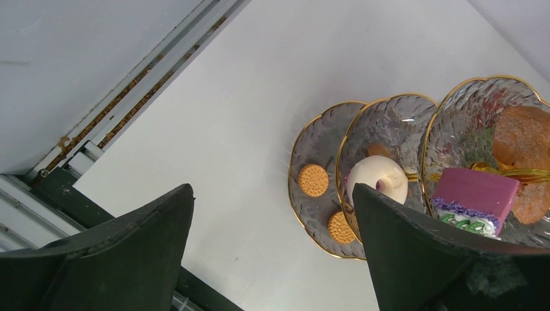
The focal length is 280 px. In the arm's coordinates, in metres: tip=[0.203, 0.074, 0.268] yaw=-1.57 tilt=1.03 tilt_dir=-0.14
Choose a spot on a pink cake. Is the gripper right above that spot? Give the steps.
Pink cake: at (474, 194)
Where the gripper would land: (233, 192)
Error right in the picture ≈ 0.148 m
Error up in the picture ≈ -0.003 m
Picture right, in the arm's axes = (cos(yaw), sin(yaw)) = (cos(-1.57), sin(-1.57)) = (0.001, -1.000)
Picture up, in the arm's axes = (-sin(yaw), cos(yaw)) = (1.000, 0.001)
Move = error right × picture right + error up × picture up = 0.148 × (0.001, -1.000) + (-0.003) × (1.000, 0.001) = (-0.003, -0.148) m
New position = tip + move = (0.203, 0.074) + (-0.003, -0.148) = (0.200, -0.074) m
Length of the move = √((-0.003)² + (-0.148)²) = 0.148 m
Lined up (within 0.02 m)? 0.148 ≥ 0.02, so no
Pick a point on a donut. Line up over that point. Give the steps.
Donut: at (377, 172)
Where the gripper would land: (233, 192)
Error right in the picture ≈ 0.141 m
Error up in the picture ≈ 0.021 m
Picture right, in the arm's axes = (cos(yaw), sin(yaw)) = (cos(-1.57), sin(-1.57)) = (0.001, -1.000)
Picture up, in the arm's axes = (-sin(yaw), cos(yaw)) = (1.000, 0.001)
Move = error right × picture right + error up × picture up = 0.141 × (0.001, -1.000) + 0.021 × (1.000, 0.001) = (0.021, -0.141) m
New position = tip + move = (0.203, 0.074) + (0.021, -0.141) = (0.224, -0.067) m
Length of the move = √(0.021² + (-0.141)²) = 0.143 m
Already lined up (within 0.02 m)? 0.143 ≥ 0.02, so no
